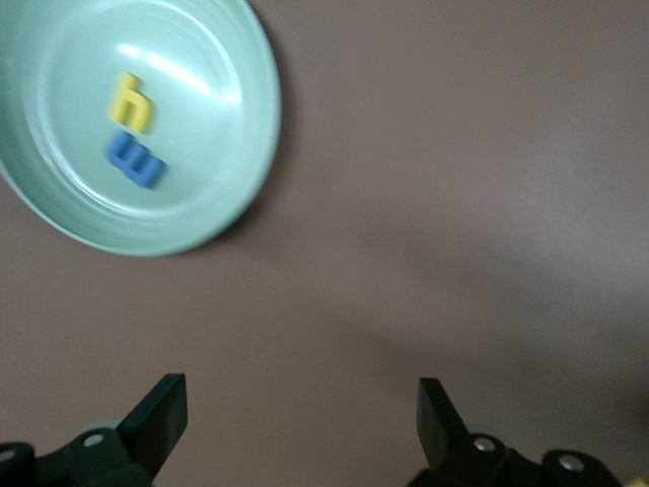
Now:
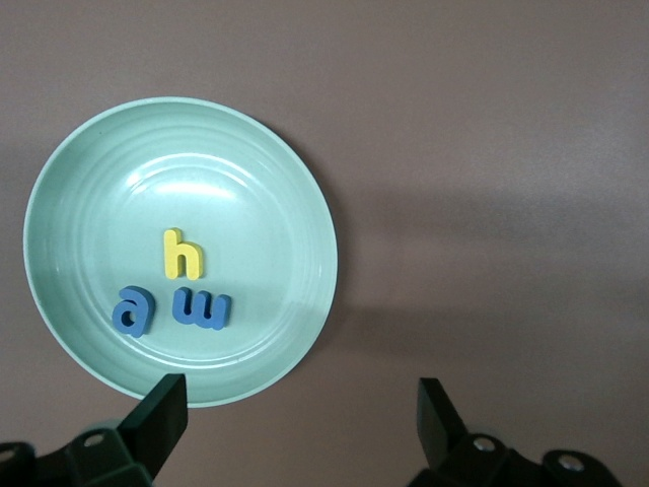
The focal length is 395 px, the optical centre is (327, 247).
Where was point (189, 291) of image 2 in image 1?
[127, 138]
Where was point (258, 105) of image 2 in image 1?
out of view
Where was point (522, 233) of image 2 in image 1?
[456, 202]
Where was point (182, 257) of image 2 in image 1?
[131, 105]
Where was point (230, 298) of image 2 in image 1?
[164, 164]
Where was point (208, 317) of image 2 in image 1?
[137, 171]
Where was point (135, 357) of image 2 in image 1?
[56, 185]
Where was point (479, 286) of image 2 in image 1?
[398, 237]
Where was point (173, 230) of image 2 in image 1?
[130, 75]
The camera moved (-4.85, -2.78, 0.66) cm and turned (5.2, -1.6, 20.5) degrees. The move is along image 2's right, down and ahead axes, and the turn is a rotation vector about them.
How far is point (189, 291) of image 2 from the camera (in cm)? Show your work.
Same point in image 1: (127, 138)
Lens distortion: small
Corrected for the turn = (127, 138) rotated by (-5.2, 1.6, -20.5) degrees = (124, 249)
Parallax in x = 124 - 189 = -65 px
Pixels from centre = 124 - 327 = -203 px
Depth = (focal length × move right - pixels from centre × move ahead) / parallax = (395 × (-4.85) - (-203) × 0.66) / (-65) = (-1915.75 - (-133.98)) / (-65) = -1781.77 / (-65) = 27.4 cm
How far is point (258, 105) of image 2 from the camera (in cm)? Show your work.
Same point in image 1: out of view, so can't triangulate
Depth ≈ 25.5 cm
